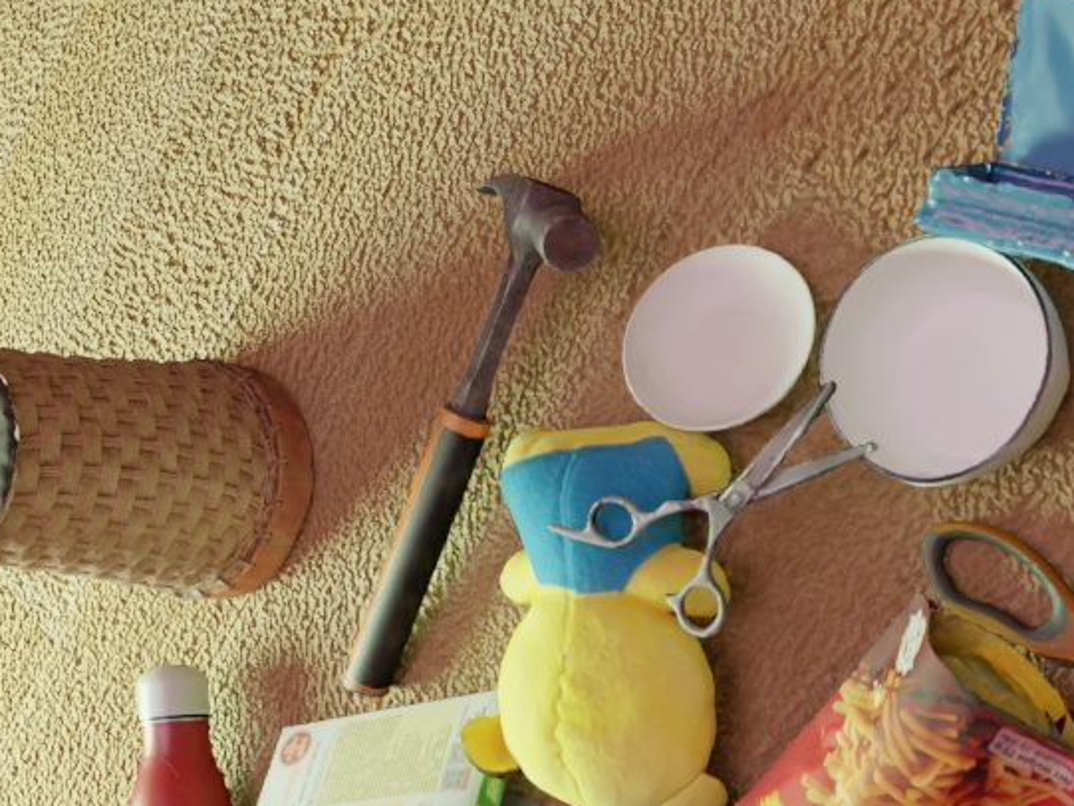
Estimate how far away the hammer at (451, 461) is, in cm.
102.2
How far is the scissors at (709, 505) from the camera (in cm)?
87.5
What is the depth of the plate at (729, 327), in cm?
93.9
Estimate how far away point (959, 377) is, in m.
0.824
